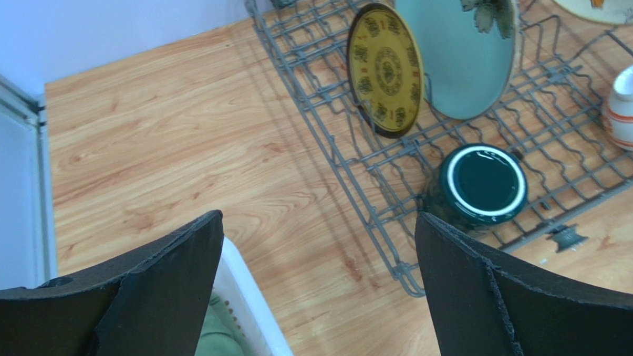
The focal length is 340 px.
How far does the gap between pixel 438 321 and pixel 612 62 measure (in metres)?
0.55

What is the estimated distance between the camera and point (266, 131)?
1.506 feet

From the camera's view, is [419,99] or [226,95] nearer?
[419,99]

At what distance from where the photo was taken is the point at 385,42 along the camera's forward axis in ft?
1.27

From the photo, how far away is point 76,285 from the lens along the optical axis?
70 millimetres

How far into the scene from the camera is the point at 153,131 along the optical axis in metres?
0.47

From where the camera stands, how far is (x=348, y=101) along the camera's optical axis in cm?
47.1

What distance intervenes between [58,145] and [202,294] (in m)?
0.48

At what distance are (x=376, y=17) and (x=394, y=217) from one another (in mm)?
227

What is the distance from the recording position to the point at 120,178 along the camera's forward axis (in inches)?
17.49

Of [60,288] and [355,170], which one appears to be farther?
[355,170]

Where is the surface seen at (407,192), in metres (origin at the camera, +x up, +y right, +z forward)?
(-0.018, 0.110, 0.411)

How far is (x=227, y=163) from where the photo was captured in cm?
44.3

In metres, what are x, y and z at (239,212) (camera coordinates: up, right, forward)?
(-0.042, -0.093, 0.416)

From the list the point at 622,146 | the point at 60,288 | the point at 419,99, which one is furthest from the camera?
the point at 622,146

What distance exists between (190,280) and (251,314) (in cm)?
17.6

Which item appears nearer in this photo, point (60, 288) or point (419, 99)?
point (60, 288)

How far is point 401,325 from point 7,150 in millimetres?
573

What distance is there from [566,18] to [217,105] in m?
0.53

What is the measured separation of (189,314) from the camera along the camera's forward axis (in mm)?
112

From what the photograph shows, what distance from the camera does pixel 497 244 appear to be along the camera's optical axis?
380mm

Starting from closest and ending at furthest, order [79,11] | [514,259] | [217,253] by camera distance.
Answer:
[514,259]
[217,253]
[79,11]

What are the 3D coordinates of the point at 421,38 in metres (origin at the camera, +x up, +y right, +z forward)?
(0.175, 0.132, 0.425)
